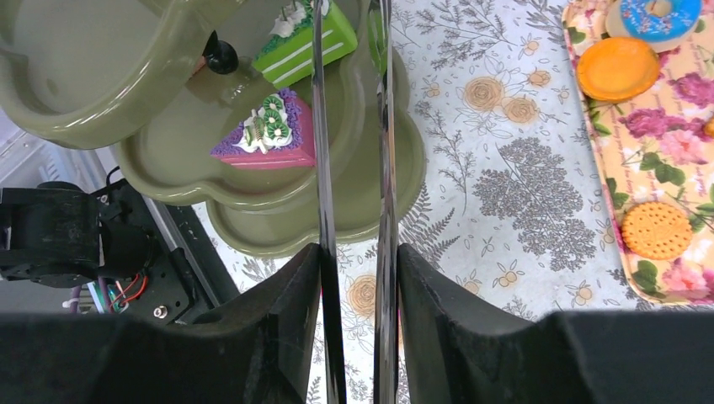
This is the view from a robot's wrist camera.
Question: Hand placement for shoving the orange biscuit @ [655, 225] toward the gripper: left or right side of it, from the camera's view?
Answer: right

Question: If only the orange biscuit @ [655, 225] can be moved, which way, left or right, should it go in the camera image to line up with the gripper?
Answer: left

